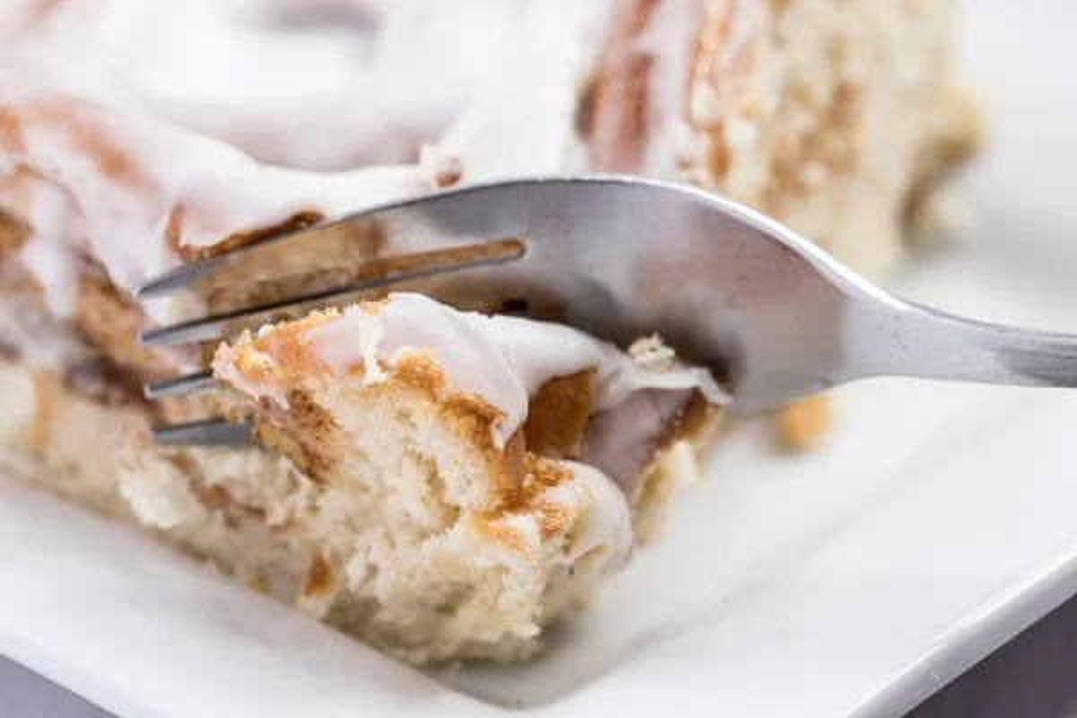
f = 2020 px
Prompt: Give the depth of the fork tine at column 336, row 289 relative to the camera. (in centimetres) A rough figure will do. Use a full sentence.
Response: In this image, the depth of the fork tine at column 336, row 289 is roughly 22 centimetres.

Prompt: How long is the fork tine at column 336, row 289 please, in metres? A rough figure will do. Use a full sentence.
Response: Tip to tip, the fork tine at column 336, row 289 measures about 0.04 metres.

